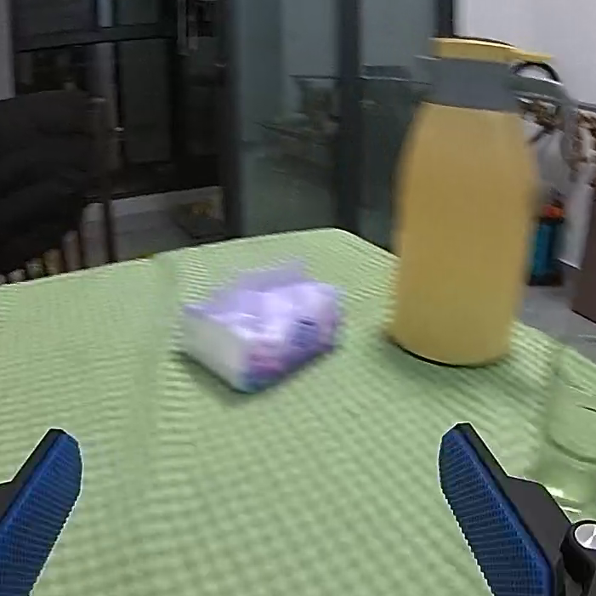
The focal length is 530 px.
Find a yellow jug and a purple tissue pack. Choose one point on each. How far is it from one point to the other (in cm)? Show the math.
Yellow jug: at (466, 212), depth: about 44.7 cm
Purple tissue pack: at (262, 327), depth: about 46.5 cm
Difference in the image plane: about 21.1 cm
Depth difference = 46.5 - 44.7 = 1.8 cm
Distance = sqrt(difference in the image plane^2 + depth difference^2) = sqrt(21.1^2 + 1.8^2) = 21.2 cm
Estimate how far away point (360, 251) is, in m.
0.804
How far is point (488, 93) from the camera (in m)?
0.416
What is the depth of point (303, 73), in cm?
223.8
